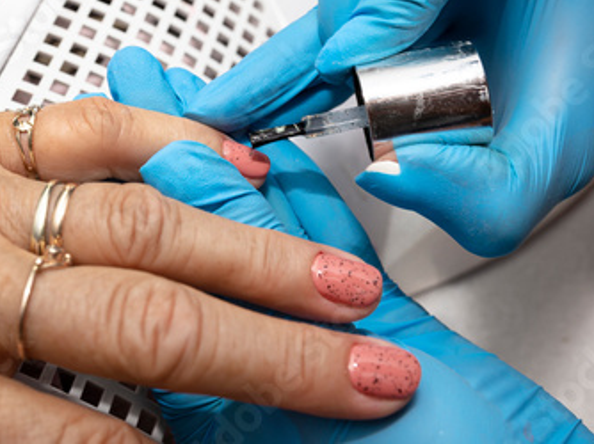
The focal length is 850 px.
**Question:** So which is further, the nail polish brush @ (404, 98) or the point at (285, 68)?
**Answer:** point at (285, 68)

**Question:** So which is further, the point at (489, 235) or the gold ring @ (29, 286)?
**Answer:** point at (489, 235)

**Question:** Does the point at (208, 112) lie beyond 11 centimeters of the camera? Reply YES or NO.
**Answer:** YES.

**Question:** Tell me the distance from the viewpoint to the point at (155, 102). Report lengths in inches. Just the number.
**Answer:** 7.7

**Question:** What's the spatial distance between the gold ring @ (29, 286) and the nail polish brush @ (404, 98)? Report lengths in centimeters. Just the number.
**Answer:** 7.8

